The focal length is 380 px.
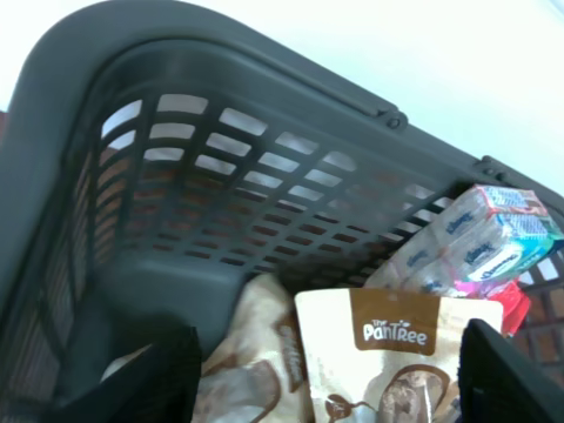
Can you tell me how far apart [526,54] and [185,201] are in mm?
300

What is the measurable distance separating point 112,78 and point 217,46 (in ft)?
0.166

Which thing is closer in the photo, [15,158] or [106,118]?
[15,158]

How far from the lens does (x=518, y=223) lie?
0.246 m

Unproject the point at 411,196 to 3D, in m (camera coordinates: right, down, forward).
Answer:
(0.100, -0.011, 0.287)

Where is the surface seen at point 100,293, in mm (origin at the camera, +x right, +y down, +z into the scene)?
(-155, 70, 335)

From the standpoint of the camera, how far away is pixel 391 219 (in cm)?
31.6

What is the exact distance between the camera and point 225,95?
0.199 metres

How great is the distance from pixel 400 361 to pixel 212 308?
0.605 ft

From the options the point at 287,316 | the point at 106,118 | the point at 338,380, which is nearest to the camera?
the point at 106,118

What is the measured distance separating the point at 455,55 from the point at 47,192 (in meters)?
0.310

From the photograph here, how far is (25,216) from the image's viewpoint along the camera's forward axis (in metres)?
0.114

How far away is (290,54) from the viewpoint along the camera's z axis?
20.2 cm

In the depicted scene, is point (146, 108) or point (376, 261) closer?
point (146, 108)

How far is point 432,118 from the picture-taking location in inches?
14.47

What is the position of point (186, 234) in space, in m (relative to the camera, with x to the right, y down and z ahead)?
(-0.081, 0.020, 0.332)

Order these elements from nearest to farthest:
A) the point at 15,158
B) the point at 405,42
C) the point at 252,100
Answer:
the point at 15,158 < the point at 252,100 < the point at 405,42

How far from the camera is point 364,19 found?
28.4 cm

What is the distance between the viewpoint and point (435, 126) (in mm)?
377

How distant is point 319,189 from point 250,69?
0.380ft

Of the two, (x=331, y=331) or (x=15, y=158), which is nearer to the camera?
(x=15, y=158)

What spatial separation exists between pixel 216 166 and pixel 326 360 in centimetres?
18.6

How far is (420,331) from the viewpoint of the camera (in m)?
0.299
